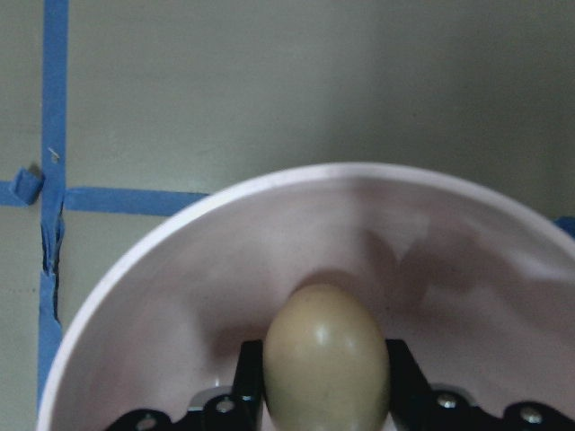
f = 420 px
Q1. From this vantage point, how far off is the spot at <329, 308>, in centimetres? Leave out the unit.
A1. 13.4

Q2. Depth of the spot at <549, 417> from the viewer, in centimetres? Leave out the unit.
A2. 10.0

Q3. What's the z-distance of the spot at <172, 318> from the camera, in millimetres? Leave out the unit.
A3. 131

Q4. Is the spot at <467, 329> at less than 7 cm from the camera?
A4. no

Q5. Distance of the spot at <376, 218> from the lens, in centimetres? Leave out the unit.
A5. 14.2

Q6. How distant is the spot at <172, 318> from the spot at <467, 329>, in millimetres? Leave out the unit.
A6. 102

